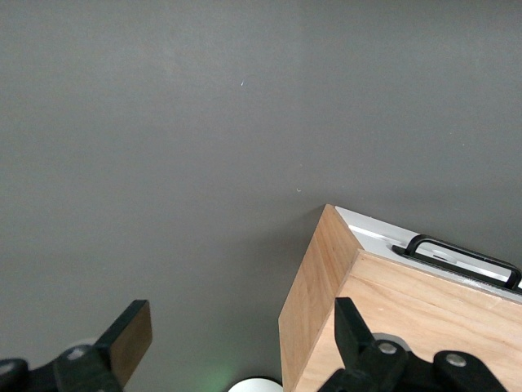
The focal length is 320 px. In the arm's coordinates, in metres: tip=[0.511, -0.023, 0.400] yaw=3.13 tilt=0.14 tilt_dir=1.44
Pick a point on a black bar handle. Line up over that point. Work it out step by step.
Black bar handle: pixel (497, 261)
Where the gripper would land: (261, 181)
Gap right in the picture ≈ 0.327 m
Gap up in the picture ≈ -0.091 m
Picture right, in the arm's axes = (cos(yaw), sin(yaw)) = (cos(3.13), sin(3.13)) = (-1.000, 0.012)
Picture up, in the arm's axes = (-sin(yaw), cos(yaw)) = (-0.012, -1.000)
Move = gap right · picture right + gap up · picture up = 0.327 · (-1.000, 0.012) + (-0.091) · (-0.012, -1.000) = (-0.326, 0.095) m
Target = tip + move = (0.511, -0.023) + (-0.326, 0.095) = (0.185, 0.072) m
Length of the move = √((-0.326)² + 0.095²) = 0.340 m
Lined up already (within 0.02 m)? 0.340 ≥ 0.02, so no
